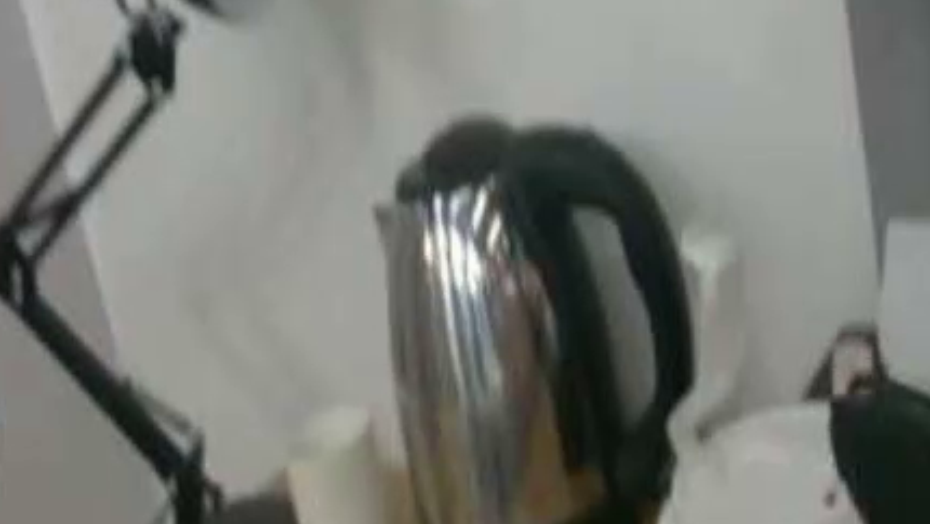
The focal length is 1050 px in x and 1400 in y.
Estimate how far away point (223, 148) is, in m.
1.01
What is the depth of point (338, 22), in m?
0.86
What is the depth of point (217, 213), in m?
1.05
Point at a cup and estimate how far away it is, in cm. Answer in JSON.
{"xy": [336, 473], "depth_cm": 74.2}
